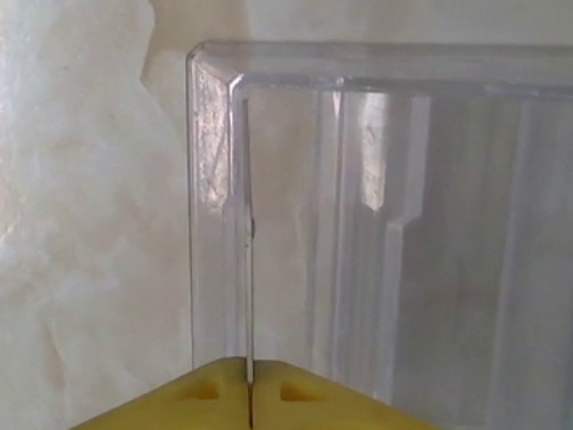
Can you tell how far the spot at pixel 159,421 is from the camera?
74 mm

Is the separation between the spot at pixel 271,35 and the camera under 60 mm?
No

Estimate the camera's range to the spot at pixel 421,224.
167 mm

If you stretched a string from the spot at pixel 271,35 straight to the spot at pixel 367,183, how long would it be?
45 mm

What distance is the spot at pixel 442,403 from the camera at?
184 mm

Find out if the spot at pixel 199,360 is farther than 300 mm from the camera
No

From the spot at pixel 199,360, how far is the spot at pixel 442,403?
69 mm

